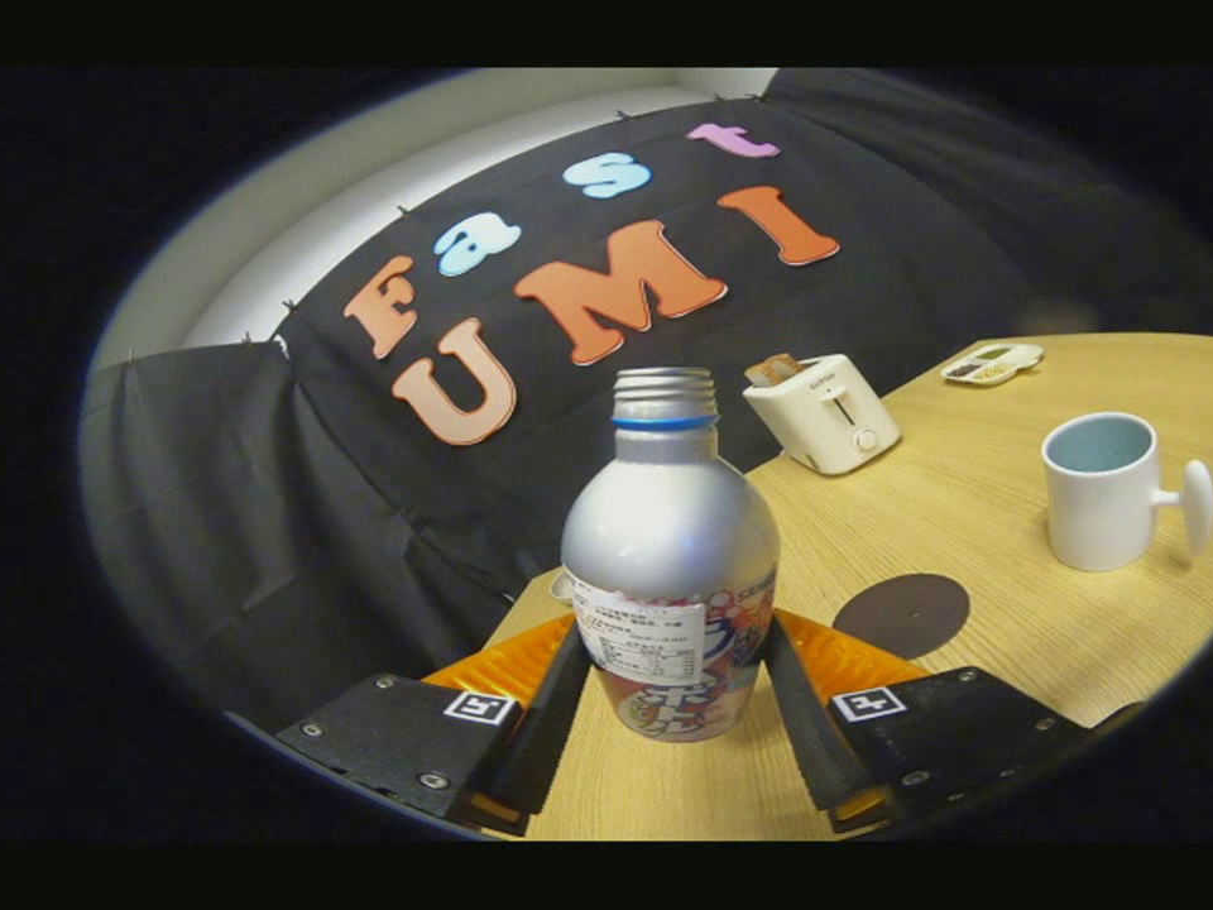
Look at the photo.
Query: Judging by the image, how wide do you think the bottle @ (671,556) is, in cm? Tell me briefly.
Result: In reality, the bottle @ (671,556) is 5.7 centimetres wide.
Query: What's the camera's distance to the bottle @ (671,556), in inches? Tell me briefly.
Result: From the lens, the bottle @ (671,556) is about 3.7 inches away.
